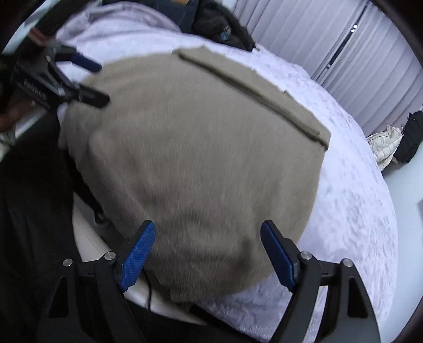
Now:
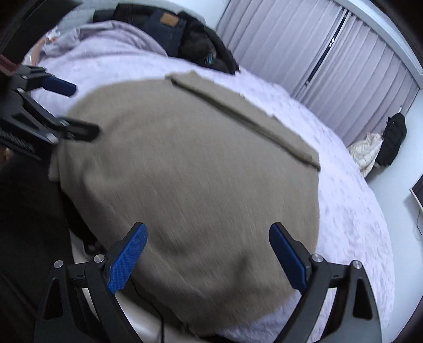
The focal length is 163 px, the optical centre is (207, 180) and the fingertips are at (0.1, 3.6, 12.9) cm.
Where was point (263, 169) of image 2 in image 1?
[265, 142]
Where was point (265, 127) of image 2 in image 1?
[273, 100]
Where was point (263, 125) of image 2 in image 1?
[271, 98]
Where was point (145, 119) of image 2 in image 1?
[149, 90]
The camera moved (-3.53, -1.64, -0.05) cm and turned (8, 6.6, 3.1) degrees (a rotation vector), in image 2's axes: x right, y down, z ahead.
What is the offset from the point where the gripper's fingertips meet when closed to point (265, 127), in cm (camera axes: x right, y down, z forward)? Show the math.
Same point in image 1: (273, 100)
Lens distortion: too large to triangulate
Depth by eye ≈ 30.1 cm
Right of the camera ≈ 11.7 cm
Down from the camera ≈ -10.7 cm
Offset = (right, down, depth) - fingertips = (11.7, -10.7, 30.1) - (0.1, 3.6, 12.9) = (11.6, -14.3, 17.2) cm
Is that point where the fingertips would close? no
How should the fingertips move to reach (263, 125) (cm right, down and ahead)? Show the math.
Same point in image 1: (271, 98)
Lens distortion: too large to triangulate
Depth by eye ≈ 30.2 cm
Right of the camera ≈ 11.3 cm
Down from the camera ≈ -11.1 cm
Offset = (right, down, depth) - fingertips = (11.3, -11.1, 30.2) - (0.1, 3.6, 12.9) = (11.2, -14.7, 17.3) cm
Is that point where the fingertips would close? no
